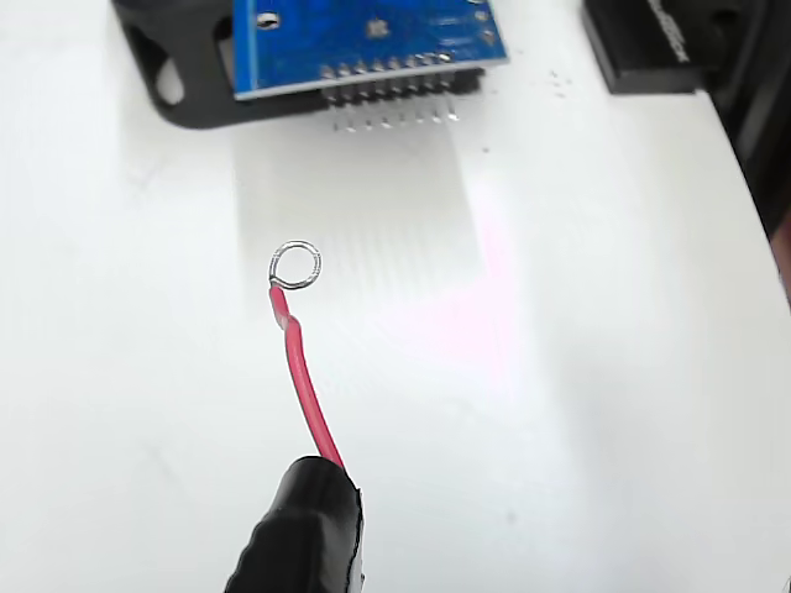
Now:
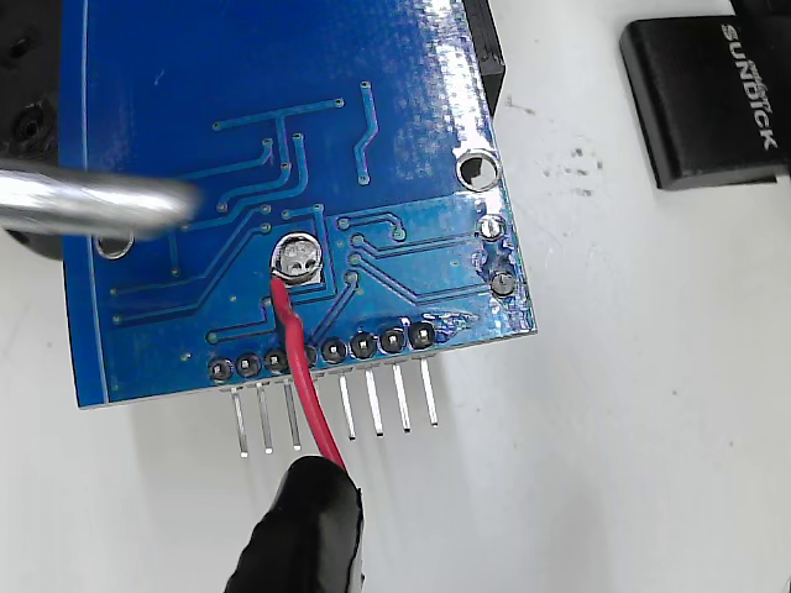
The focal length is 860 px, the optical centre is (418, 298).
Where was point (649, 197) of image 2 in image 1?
[603, 98]
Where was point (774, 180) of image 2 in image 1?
[693, 92]
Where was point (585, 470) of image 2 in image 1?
[566, 254]
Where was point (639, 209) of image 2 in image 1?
[596, 104]
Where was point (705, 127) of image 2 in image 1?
[637, 50]
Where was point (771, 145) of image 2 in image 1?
[685, 60]
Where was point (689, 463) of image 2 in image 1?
[644, 255]
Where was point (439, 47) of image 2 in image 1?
out of view
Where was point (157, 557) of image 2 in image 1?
[243, 313]
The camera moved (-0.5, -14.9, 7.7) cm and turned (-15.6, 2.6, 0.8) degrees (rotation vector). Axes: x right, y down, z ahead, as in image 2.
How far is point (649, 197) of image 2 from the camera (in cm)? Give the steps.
Match in image 1: (603, 98)
Lens distortion: too large to triangulate
Depth by eye ~ 24.0 cm
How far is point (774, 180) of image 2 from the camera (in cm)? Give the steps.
Match in image 1: (693, 92)
Lens distortion: too large to triangulate
Depth by eye ~ 24.2 cm
